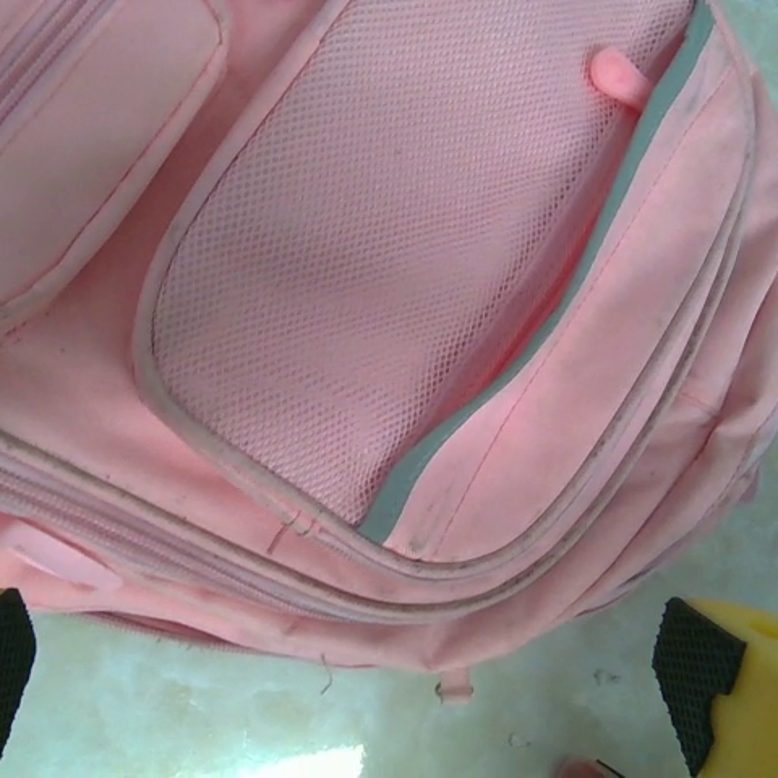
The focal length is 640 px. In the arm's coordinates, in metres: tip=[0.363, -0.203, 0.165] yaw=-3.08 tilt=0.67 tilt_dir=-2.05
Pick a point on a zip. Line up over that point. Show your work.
Zip: at (20, 57)
Where the gripper would land: (224, 553)
Gap right in the image ≈ -0.054 m
Gap up in the image ≈ 0.112 m
Image right, in the arm's axes = (cos(yaw), sin(yaw)) = (cos(-3.08), sin(-3.08)) = (-0.998, -0.062)
Image up, in the arm's axes = (-sin(yaw), cos(yaw)) = (0.062, -0.998)
Move = gap right × image right + gap up × image up = -0.054 × (-0.998, -0.062) + 0.112 × (0.062, -0.998) = (0.061, -0.108) m
New position = tip + move = (0.363, -0.203) + (0.061, -0.108) = (0.424, -0.311) m
Length of the move = √(0.061² + (-0.108)²) = 0.124 m
Lined up already (within 0.02 m)? 0.124 ≥ 0.02, so no
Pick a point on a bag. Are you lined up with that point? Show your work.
Bag: at (347, 333)
Where the gripper would land: (224, 553)
Gap right in the image ≈ 0.028 m
Gap up in the image ≈ 0.058 m
Image right, in the arm's axes = (cos(yaw), sin(yaw)) = (cos(-3.08), sin(-3.08)) = (-0.998, -0.062)
Image up, in the arm's axes = (-sin(yaw), cos(yaw)) = (0.062, -0.998)
Move = gap right × image right + gap up × image up = 0.028 × (-0.998, -0.062) + 0.058 × (0.062, -0.998) = (-0.024, -0.060) m
New position = tip + move = (0.363, -0.203) + (-0.024, -0.060) = (0.339, -0.263) m
Length of the move = √((-0.024)² + (-0.060)²) = 0.065 m
Lined up (within 0.02 m)? 0.065 ≥ 0.02, so no
